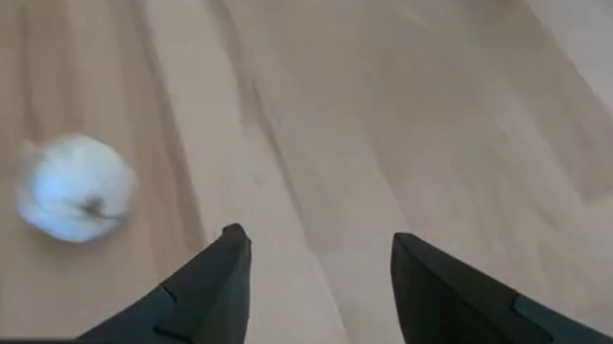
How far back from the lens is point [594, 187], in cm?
24.1 centimeters
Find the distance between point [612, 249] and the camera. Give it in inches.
8.9 inches
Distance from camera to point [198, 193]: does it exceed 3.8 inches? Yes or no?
yes
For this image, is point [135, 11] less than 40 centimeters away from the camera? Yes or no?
yes
